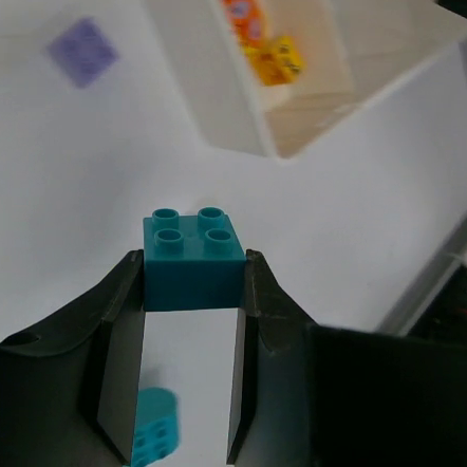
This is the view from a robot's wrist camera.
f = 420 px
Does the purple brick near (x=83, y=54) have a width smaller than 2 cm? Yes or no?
no
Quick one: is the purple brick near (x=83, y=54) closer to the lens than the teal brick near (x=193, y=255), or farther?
farther
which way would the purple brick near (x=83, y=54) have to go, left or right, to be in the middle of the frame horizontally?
right
